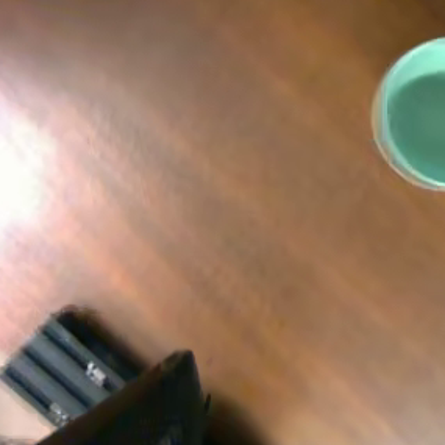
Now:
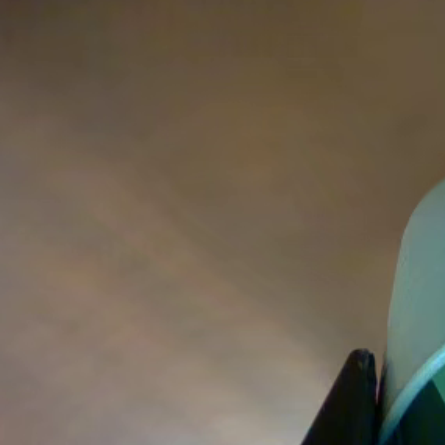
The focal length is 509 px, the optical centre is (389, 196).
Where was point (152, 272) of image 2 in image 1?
[364, 36]
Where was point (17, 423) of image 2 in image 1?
[267, 169]
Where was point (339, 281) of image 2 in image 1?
out of view
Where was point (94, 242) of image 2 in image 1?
[316, 10]
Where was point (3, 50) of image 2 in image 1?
out of view
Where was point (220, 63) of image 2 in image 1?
out of view
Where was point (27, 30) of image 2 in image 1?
out of view
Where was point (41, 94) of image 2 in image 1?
out of view
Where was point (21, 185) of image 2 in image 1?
out of view
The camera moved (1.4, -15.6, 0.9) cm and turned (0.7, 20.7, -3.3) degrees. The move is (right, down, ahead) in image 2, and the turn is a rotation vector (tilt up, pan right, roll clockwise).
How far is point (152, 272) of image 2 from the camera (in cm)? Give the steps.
Match in image 1: (364, 36)
Lens distortion: small
Without the rotation = (364, 36) rotated by (-0.7, -20.7, 3.3) degrees = (179, 23)
Parallax in y = 23 − 272 = -249 px
Pixels from centre = 23 − 196 = -173 px
Depth = (focal length × move down − pixels from centre × move ahead) ÷ parallax = (509 × (-15.6) − (-173) × 0.9) ÷ (-249) = (-7940.4 − (-155.7)) ÷ (-249) = -7784.7 ÷ (-249) = 31.3 cm
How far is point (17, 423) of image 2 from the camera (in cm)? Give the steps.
Match in image 1: (267, 169)
Lens distortion: too large to triangulate
Depth ≈ 29.3 cm
